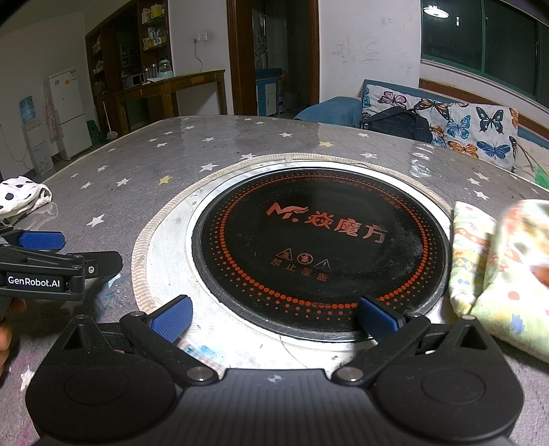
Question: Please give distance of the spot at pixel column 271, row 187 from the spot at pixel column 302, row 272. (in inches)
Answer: It's about 4.8in.

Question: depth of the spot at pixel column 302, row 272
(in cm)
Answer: The camera is 17.1cm from the spot at pixel column 302, row 272.

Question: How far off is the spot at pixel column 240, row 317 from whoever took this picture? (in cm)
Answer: It's 14.7cm away.

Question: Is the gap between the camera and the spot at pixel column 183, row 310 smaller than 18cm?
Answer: yes

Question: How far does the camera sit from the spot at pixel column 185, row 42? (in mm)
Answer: About 1953mm.

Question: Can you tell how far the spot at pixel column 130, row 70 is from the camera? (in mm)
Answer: The depth is 3033mm.

